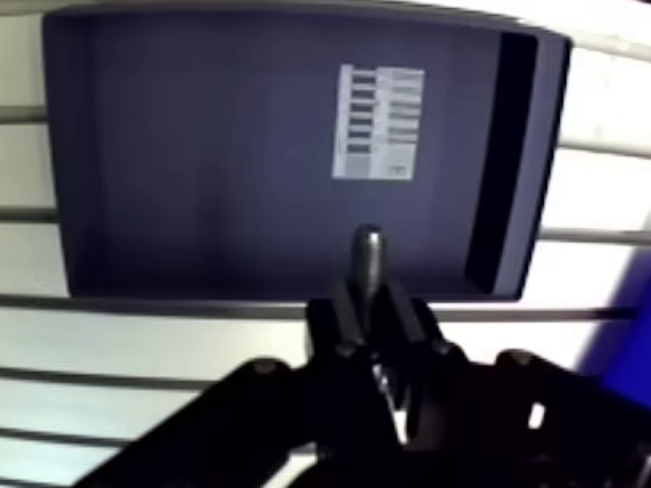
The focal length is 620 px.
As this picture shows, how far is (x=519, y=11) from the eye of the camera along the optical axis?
248 millimetres

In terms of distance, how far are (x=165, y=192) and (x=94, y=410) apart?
147 mm

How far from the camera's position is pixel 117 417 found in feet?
1.077

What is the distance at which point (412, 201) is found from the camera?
27.8cm

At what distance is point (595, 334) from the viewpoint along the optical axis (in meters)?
0.339

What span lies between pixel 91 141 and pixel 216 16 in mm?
74

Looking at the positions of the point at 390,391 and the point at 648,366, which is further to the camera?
the point at 648,366

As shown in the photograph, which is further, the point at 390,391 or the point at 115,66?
the point at 115,66

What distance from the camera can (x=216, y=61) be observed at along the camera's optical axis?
0.239 meters

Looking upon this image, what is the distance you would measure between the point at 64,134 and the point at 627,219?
280 millimetres

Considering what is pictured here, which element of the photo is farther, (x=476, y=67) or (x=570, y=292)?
(x=570, y=292)

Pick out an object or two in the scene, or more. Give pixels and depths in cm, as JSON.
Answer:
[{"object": "dark tray", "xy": [192, 149], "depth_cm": 25.5}, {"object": "white printed label", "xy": [378, 122], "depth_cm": 25.8}]

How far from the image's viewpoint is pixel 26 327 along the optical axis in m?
0.294

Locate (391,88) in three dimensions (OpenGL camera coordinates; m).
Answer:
(0.029, 0.065, -0.252)

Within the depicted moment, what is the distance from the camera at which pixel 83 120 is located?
235 millimetres

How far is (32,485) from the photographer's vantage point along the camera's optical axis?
0.354m

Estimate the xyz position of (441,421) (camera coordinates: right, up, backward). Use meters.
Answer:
(0.024, -0.036, -0.120)

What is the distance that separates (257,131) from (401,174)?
6.6 centimetres
